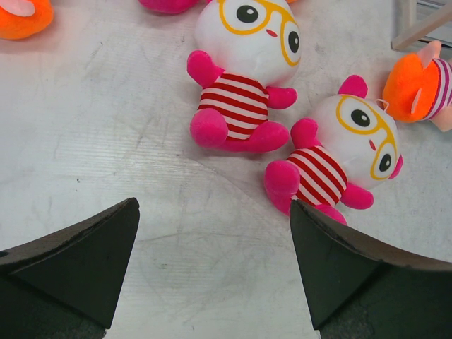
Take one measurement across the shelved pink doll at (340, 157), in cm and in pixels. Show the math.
Physical size ≈ 16.7 cm
Opposite edges: (280, 210), (389, 116)
Size in the image = √((389 − 280)² + (210 − 116)²) = 144 px
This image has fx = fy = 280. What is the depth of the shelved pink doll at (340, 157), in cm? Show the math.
Depth = focal length × physical size / size in the image = 280 × 16.7 / 144 = 32.5 cm
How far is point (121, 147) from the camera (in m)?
0.319
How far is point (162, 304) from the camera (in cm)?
31.6
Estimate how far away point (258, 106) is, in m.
0.297
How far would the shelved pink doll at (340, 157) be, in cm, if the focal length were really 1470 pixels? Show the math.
Depth = focal length × physical size / size in the image = 1470 × 16.7 / 144 = 170.5 cm
